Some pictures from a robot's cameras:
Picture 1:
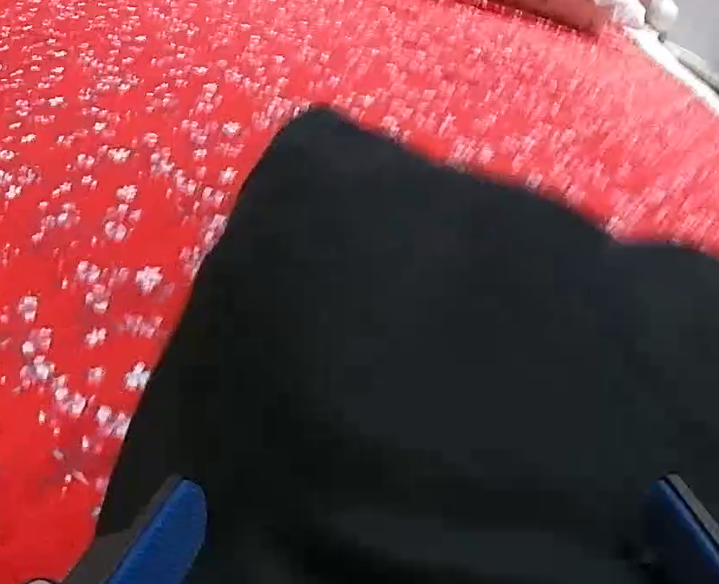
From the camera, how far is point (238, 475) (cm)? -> 13.6 centimeters.
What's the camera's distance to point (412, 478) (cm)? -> 13.4 centimeters.
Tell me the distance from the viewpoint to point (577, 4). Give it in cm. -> 98.9 centimeters.
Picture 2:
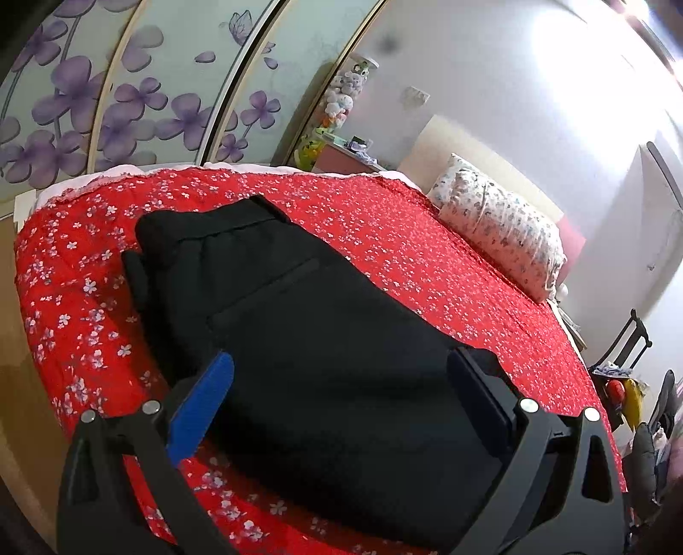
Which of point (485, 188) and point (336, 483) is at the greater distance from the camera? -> Point (485, 188).
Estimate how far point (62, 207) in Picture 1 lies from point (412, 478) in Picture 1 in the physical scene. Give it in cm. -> 21.3 centimeters.
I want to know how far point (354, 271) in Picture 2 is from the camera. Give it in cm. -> 27.2 centimeters.
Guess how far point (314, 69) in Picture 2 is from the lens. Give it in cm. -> 156.7 centimeters.
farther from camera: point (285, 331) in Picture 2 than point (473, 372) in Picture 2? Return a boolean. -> True
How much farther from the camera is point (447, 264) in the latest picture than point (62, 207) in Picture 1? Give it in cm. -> 45.6 centimeters.
